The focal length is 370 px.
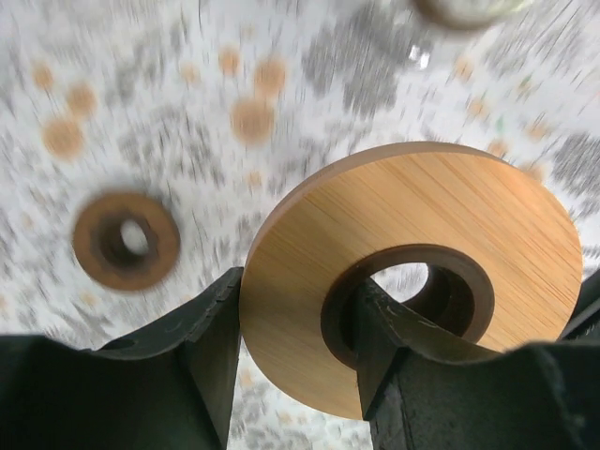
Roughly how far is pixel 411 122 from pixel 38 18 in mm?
342

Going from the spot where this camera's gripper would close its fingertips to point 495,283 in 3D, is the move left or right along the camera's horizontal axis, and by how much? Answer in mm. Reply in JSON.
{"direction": "right", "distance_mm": 68}

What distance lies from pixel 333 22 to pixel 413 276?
242 mm

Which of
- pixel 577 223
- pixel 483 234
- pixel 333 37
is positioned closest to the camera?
pixel 483 234

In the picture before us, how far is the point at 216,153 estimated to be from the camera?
33.9cm

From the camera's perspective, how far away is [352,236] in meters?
0.114

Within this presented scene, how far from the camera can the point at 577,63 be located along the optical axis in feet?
1.007

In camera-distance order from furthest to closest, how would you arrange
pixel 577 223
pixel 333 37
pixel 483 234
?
pixel 577 223 > pixel 333 37 > pixel 483 234

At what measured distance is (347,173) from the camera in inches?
4.12

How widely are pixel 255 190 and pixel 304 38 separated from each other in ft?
0.458

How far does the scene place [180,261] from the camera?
365 mm

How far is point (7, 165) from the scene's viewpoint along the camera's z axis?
351mm

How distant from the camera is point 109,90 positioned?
33.1 centimetres

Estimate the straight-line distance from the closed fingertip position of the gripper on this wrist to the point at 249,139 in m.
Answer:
0.216

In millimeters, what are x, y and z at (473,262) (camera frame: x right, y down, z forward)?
(57, 11, 119)

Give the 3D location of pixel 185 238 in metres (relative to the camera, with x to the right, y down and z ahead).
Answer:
(-0.114, 0.010, 0.359)

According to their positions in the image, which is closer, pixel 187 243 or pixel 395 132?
pixel 395 132

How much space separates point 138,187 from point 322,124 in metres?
0.186

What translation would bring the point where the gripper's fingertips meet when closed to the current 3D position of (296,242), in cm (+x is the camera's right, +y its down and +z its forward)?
(0.0, -1.5, -3.4)

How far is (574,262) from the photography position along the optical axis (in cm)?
12.0

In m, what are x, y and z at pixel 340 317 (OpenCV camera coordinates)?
(0.014, 0.032, 0.130)

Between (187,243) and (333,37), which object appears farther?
(187,243)

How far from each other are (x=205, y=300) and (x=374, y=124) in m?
0.267

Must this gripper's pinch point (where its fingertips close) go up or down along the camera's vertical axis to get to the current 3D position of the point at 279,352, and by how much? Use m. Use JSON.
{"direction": "down", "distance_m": 0.028}

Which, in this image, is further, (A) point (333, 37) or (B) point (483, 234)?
(A) point (333, 37)

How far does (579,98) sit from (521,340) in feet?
0.932

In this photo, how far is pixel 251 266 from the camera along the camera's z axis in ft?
0.394
